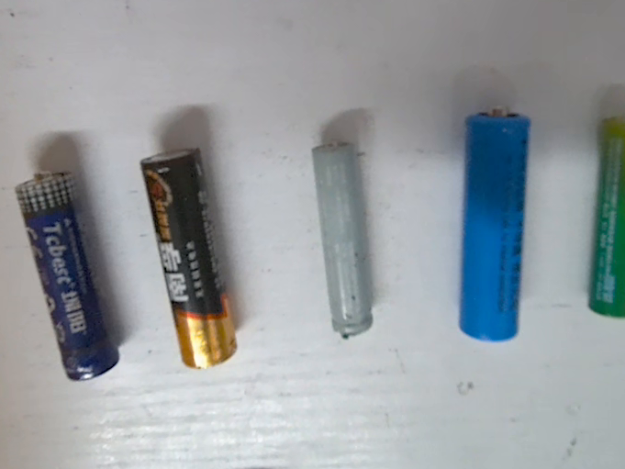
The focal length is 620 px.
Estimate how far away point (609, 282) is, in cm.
14.2
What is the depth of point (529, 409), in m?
0.159
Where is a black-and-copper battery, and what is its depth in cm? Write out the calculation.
Position in the image: (171, 171)
Endpoints: (169, 152), (212, 365)
Apparent size = √((212 - 169)² + (365 - 152)²) = 217 px
Actual size ≈ 4.8 cm
Depth = focal length · actual size / apparent size = 620 · 4.8 / 217 = 13.7 cm
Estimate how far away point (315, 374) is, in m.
0.161
